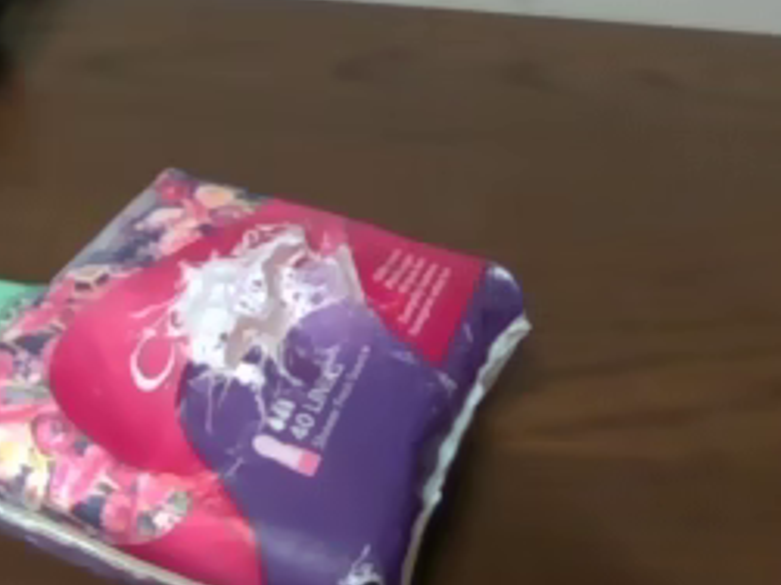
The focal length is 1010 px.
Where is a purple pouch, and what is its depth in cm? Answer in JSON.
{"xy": [210, 409], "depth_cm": 24.6}
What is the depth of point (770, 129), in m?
0.51
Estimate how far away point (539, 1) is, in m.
0.61
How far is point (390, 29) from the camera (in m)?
0.58
